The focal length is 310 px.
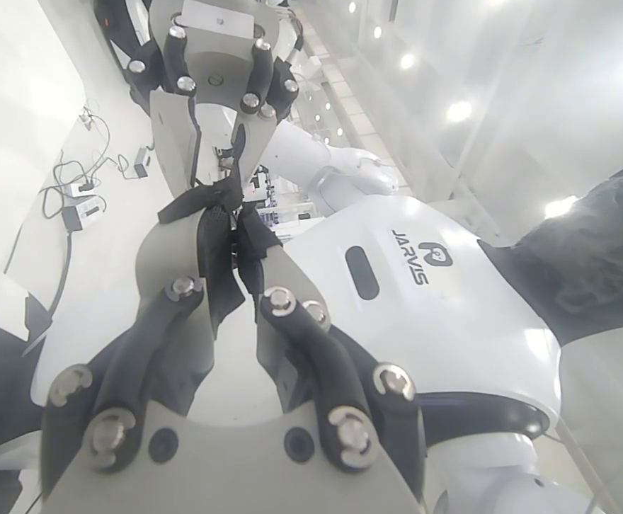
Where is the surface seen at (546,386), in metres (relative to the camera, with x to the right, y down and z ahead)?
(0.216, 0.119, 0.384)

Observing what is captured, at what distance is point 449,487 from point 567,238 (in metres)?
0.307

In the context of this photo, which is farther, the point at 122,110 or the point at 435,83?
the point at 435,83

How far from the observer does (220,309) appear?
0.109 m

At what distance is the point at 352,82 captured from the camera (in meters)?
6.331

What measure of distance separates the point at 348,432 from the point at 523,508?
34.0cm

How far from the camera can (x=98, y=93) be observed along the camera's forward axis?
5.701ft

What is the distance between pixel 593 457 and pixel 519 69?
13.842 feet

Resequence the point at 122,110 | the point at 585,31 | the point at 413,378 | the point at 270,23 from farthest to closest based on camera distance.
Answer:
the point at 585,31 → the point at 122,110 → the point at 413,378 → the point at 270,23

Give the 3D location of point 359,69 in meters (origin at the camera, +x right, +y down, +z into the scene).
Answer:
(0.889, -3.748, 6.219)

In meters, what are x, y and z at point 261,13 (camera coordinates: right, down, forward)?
(-0.029, -0.140, 0.165)

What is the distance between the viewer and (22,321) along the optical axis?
27.41 inches

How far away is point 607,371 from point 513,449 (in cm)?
442.2

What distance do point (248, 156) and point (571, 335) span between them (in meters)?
0.483

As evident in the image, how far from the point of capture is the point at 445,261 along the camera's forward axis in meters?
0.381

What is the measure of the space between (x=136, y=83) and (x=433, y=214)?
39.2 centimetres

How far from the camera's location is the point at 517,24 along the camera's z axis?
3.947 m

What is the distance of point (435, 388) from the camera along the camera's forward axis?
34.3 centimetres

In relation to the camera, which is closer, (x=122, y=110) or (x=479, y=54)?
(x=122, y=110)

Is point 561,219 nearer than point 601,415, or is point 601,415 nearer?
point 561,219

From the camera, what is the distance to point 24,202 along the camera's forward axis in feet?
1.323

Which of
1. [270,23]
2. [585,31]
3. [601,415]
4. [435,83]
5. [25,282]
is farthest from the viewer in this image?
[435,83]

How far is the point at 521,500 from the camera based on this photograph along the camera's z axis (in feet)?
1.072
